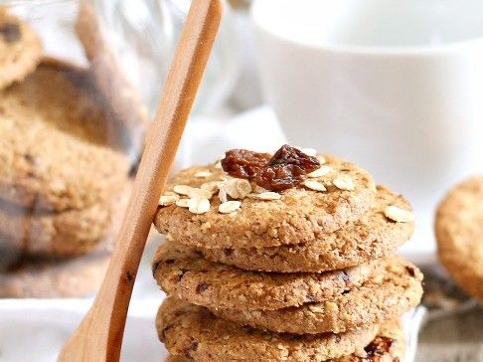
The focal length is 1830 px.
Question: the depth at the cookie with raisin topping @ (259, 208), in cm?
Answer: 49.3 centimeters

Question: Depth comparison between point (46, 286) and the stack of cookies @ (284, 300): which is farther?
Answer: point (46, 286)

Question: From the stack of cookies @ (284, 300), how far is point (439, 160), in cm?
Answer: 14.9 centimeters

